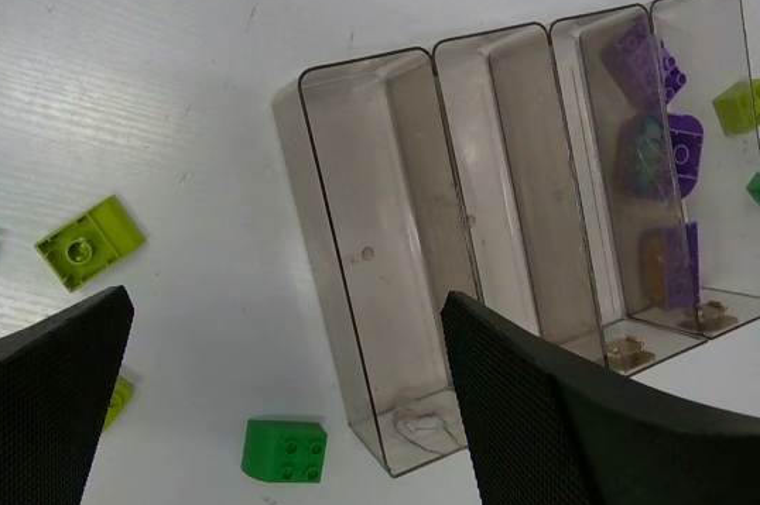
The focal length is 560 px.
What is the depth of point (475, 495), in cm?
39.8
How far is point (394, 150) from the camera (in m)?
0.360
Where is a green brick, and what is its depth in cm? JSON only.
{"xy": [284, 450], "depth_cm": 32.8}
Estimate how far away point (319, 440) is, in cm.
33.9
